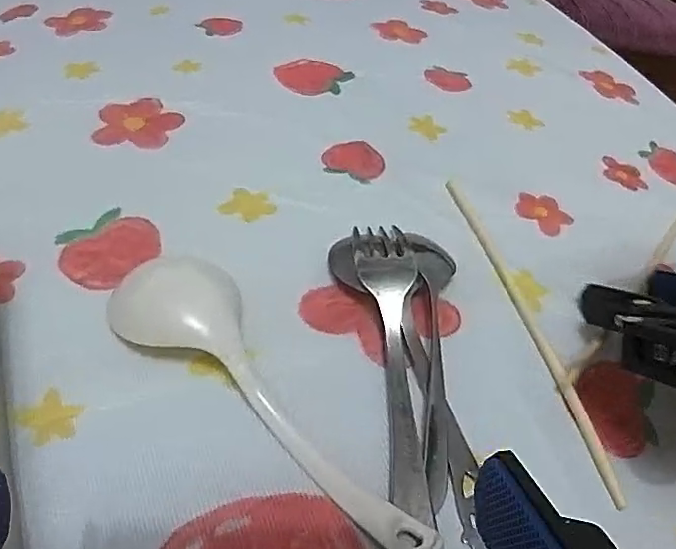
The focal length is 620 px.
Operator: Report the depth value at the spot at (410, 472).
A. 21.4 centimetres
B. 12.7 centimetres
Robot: A.
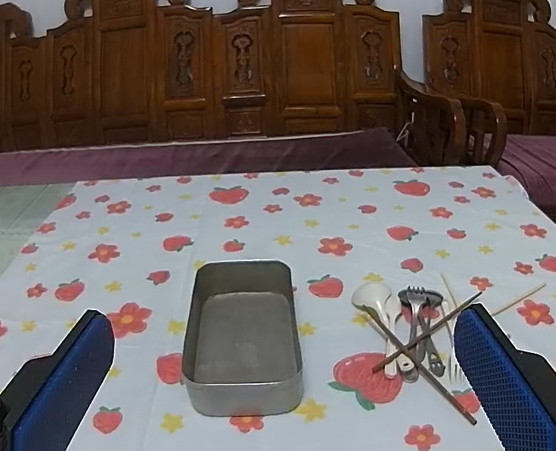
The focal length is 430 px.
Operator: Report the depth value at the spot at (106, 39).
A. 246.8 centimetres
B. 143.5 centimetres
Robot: B.
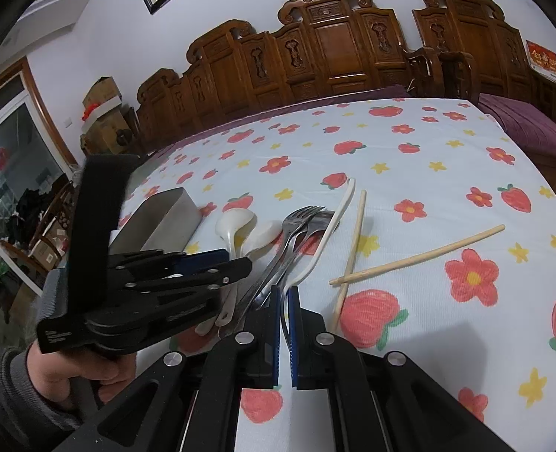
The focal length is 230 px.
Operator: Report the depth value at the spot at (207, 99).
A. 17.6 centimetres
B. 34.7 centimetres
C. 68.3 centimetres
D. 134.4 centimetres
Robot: D.
